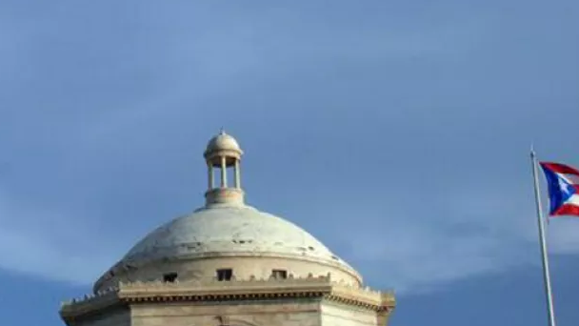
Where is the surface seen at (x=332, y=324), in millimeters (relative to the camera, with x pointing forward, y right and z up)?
(63818, 2127, -8000)

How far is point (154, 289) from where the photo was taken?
2484 inches

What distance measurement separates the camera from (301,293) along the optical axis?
63.0 metres

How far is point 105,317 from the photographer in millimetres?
64660

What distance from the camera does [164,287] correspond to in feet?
207

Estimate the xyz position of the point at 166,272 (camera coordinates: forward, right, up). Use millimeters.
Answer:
(68274, -6627, -5845)

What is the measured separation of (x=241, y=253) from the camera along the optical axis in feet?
222

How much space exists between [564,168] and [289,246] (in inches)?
1116

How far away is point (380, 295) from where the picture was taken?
6769 cm

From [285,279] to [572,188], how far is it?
2332cm

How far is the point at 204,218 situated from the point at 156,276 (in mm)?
4833

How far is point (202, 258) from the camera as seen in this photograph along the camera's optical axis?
67.7 metres

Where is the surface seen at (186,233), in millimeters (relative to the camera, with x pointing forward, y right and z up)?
(69973, -5695, -3849)

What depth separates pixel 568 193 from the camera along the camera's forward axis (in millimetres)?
42450

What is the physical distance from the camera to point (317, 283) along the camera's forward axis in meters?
62.9

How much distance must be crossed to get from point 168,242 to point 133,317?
787cm
